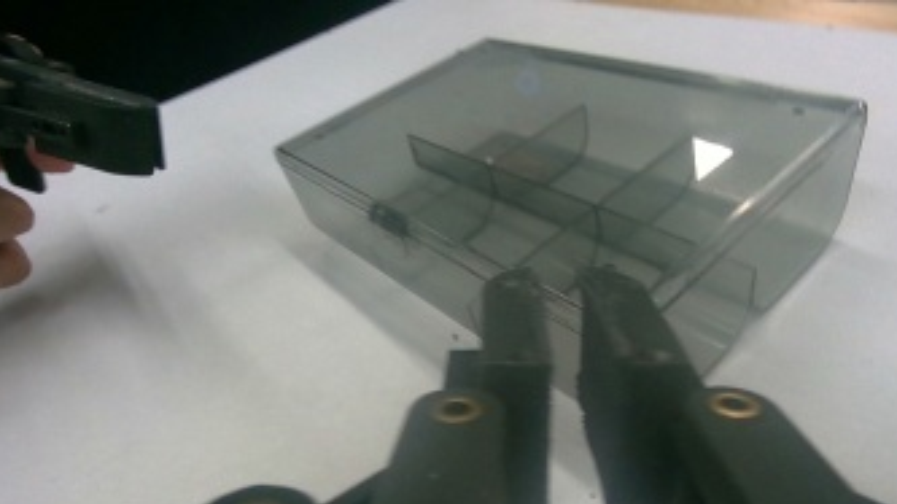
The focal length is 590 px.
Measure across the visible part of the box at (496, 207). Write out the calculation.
Real span ≈ 20.0 cm
Edge pixels: (285, 172), (812, 260)
Span in pixels = √((812 − 285)² + (260 − 172)²) = 534 px
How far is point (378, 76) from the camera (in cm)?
42.4
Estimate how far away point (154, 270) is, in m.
0.287
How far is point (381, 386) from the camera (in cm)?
20.0
